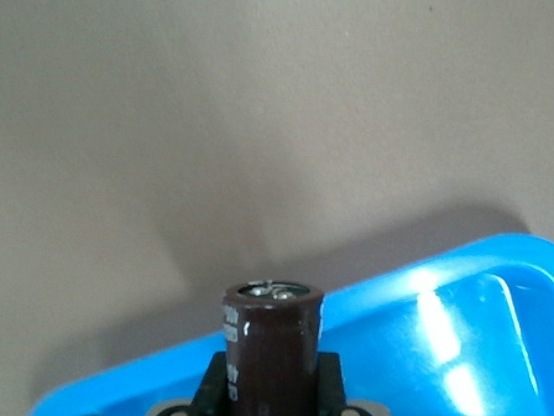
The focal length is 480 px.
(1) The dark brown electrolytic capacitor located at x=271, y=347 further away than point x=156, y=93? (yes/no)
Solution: no
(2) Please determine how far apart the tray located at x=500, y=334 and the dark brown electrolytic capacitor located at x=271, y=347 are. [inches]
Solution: 6.0 in
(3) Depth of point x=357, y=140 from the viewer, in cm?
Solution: 22.3 cm
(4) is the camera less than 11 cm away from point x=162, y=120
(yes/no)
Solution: no
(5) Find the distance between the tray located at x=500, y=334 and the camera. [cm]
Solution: 23.1 cm
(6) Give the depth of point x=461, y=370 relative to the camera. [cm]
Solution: 23.4 cm
